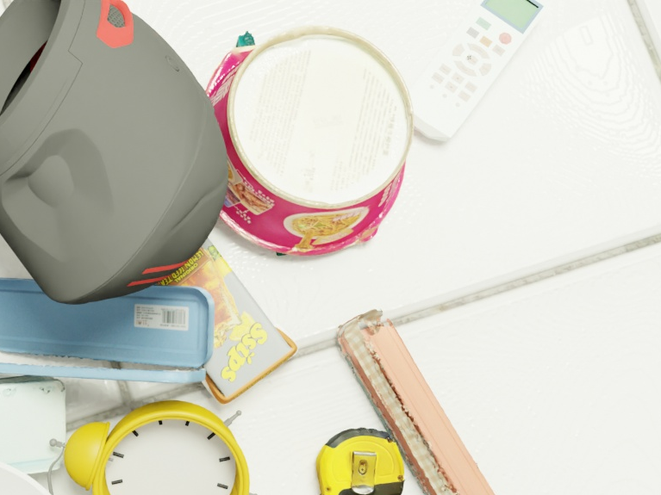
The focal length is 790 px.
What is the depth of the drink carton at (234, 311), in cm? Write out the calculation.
Edges: (170, 274), (259, 381)
True span across the view ~ 10.8 cm
Apparent span = sqrt((259 - 170)**2 + (381 - 274)**2) = 139 px
Depth = focal length * true span / apparent span = 790 * 10.8 / 139 = 61.4 cm
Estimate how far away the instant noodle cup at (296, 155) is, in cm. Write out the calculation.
Edges: (309, 27), (309, 256)
True span across the view ~ 17.4 cm
Apparent span = 256 - 27 = 229 px
Depth = focal length * true span / apparent span = 790 * 17.4 / 229 = 60.0 cm
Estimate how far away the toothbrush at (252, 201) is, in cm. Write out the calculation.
Edges: (238, 36), (268, 248)
True span across the view ~ 17.5 cm
Apparent span = sqrt((268 - 238)**2 + (248 - 36)**2) = 214 px
Depth = focal length * true span / apparent span = 790 * 17.5 / 214 = 64.6 cm
